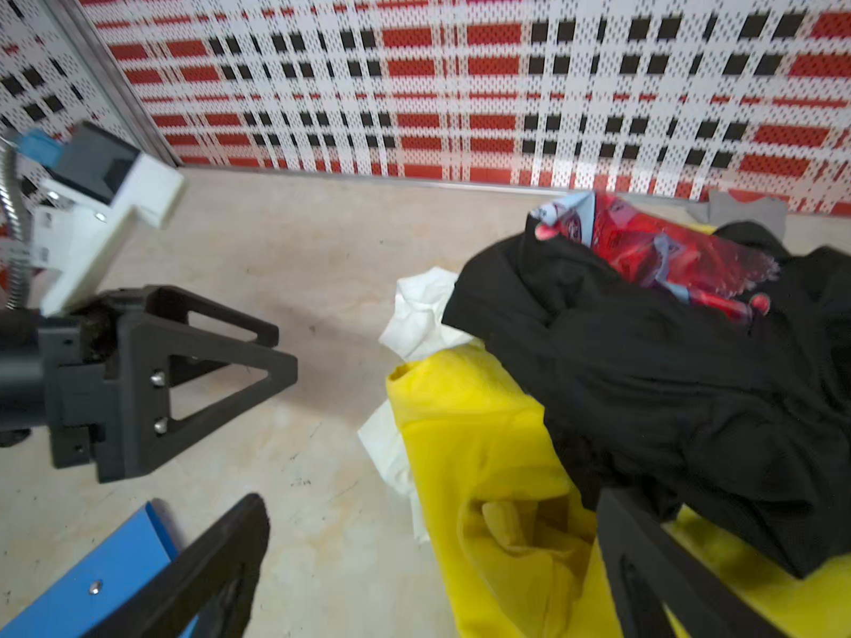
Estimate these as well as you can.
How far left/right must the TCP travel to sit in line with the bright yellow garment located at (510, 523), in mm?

Should be 40 millimetres to the right.

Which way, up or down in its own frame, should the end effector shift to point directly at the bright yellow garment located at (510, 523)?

The gripper should go down.

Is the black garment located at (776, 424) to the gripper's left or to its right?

Should be right.

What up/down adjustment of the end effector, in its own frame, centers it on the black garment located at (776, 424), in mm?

Move 24 millimetres down.

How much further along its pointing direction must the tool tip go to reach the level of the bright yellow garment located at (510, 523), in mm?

Around 57 millimetres forward.

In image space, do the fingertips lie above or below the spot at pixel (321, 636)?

The fingertips appear above the spot at pixel (321, 636) in the 2D image.

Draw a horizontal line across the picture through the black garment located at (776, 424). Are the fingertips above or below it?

The fingertips appear below the black garment located at (776, 424) in the picture.

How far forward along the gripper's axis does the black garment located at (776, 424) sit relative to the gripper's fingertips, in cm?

Still 5.6 centimetres.

